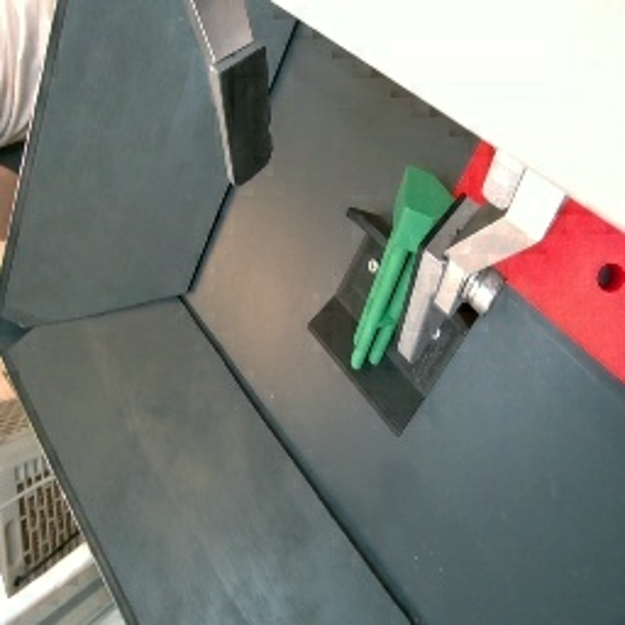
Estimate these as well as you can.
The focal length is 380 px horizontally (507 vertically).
Input: Depth estimate for the surface at (423, 589), please. Give it in cm. Round it. Digits only.
Output: 39
Input: What's the camera's distance to the surface at (413, 587) in cm? Round it. Digits only.
Output: 39
Input: camera to the surface at (411, 521) distance pls
Give it in cm. Round it. Digits only.
Output: 39
Input: How far is the surface at (262, 452) from me, looking through this camera in cm? Round it. Digits only.
Output: 45
Input: How far is the surface at (413, 587) away from the surface at (423, 589) in cm? Round it. Digits only.
Output: 1
Input: What's the depth to the surface at (23, 487) in cm? Round it. Digits only.
Output: 89
Input: Work out how far the surface at (15, 91) is from the camera's viewpoint. Give it in cm. Round it. Digits only.
Output: 69
Input: Less than 18 cm between the lens and the surface at (133, 523)?
Output: no
